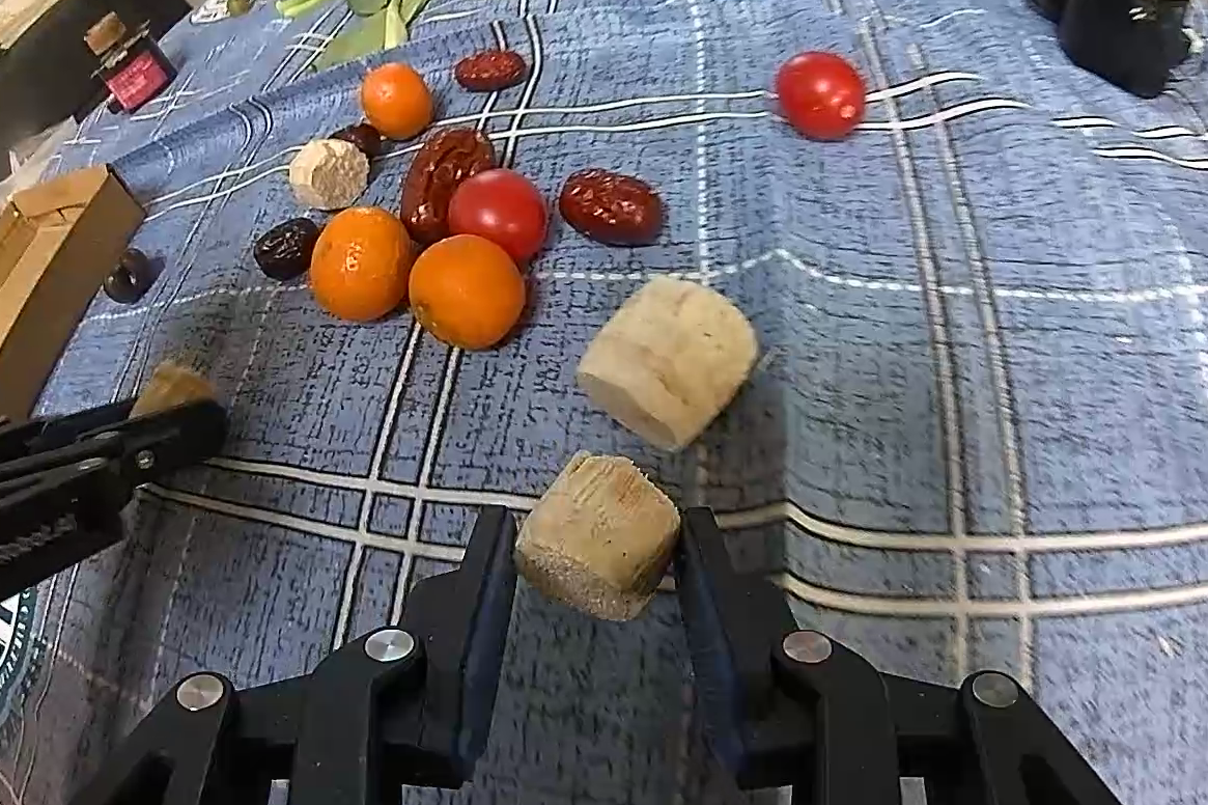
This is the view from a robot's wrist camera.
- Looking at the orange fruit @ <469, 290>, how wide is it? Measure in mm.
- 31 millimetres
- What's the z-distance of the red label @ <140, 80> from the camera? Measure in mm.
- 401 millimetres
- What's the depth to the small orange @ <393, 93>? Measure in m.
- 0.233 metres
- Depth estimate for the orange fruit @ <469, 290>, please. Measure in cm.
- 16.1 centimetres
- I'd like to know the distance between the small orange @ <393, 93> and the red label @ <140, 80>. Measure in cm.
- 36.7 centimetres
